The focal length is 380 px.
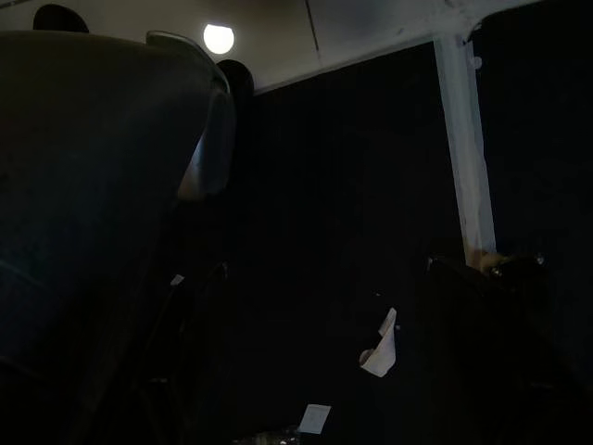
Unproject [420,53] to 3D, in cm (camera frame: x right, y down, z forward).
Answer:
(18.3, -24.4, 55.4)

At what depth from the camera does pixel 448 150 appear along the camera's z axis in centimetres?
57.5

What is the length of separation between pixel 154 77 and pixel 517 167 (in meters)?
0.56

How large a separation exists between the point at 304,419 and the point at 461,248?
421 millimetres

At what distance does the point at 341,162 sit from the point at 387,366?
1.192 feet

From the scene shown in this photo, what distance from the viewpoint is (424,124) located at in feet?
1.89

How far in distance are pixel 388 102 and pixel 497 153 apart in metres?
0.18

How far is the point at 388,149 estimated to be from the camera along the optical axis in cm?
58.5

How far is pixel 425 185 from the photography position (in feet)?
1.94

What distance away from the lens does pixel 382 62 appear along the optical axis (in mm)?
562

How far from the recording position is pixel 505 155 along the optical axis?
555 mm

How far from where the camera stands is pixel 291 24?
57.2 centimetres

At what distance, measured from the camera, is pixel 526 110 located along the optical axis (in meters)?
0.55

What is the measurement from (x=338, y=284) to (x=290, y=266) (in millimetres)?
86

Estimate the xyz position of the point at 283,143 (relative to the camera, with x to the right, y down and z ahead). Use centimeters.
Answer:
(-2.2, -11.9, 60.0)

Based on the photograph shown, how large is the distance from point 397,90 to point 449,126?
0.10m

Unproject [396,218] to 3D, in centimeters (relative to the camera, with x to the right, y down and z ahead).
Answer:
(16.0, 0.1, 60.3)

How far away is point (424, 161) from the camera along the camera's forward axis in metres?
0.58
